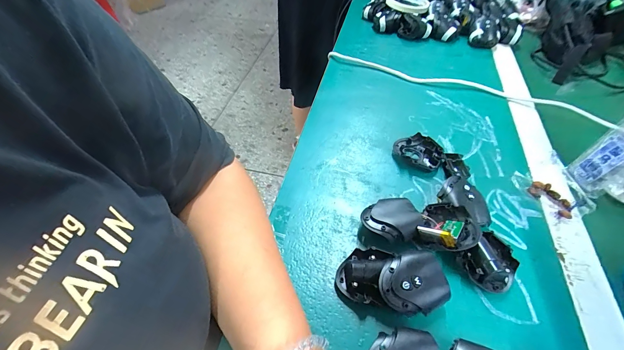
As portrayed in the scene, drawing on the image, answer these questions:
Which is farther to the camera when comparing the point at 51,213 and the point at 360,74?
the point at 360,74

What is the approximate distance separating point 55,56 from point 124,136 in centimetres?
5.0

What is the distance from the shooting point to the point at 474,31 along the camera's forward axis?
1.961 feet

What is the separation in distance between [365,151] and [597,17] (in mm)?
690

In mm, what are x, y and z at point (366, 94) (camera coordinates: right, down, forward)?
(90, -134, 490)

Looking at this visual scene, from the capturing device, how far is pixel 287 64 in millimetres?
1180

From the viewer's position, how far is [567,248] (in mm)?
309

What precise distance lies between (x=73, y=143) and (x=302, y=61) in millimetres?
1031

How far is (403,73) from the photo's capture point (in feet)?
1.687

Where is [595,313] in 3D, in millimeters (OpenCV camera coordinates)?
(258, 126, 270)

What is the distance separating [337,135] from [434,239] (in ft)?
0.651

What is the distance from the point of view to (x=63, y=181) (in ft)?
0.480

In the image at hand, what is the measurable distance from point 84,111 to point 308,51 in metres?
0.976

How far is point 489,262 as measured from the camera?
10.58 inches

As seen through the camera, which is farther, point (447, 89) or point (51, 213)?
point (447, 89)

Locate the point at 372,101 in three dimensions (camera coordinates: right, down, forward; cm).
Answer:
(9.8, -11.8, 47.6)

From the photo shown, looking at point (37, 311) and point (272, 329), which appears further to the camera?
point (272, 329)

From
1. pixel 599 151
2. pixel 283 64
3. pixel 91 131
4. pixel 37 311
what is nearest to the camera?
pixel 37 311

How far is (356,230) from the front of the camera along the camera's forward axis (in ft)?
1.042

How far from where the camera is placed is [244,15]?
7.964ft

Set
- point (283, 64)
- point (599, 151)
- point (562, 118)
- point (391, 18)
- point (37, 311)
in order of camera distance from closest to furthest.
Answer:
point (37, 311) → point (599, 151) → point (562, 118) → point (391, 18) → point (283, 64)

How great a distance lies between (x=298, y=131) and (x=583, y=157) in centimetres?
127.1

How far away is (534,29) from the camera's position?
0.664m
